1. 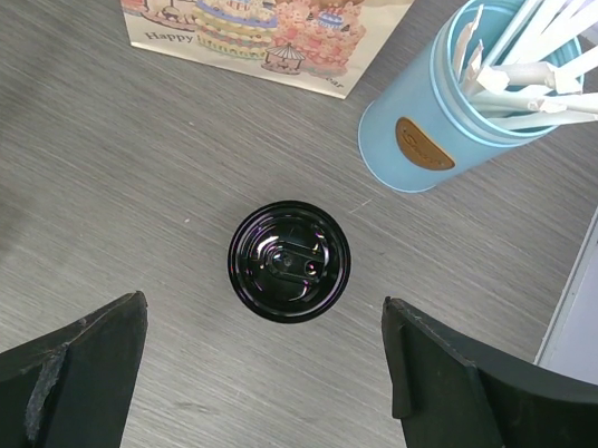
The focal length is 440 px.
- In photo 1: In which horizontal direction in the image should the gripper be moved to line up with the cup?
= right
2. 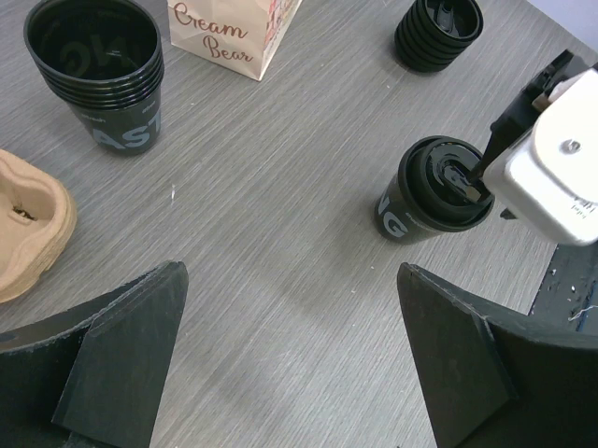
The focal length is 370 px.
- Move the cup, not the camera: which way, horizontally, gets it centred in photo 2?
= right
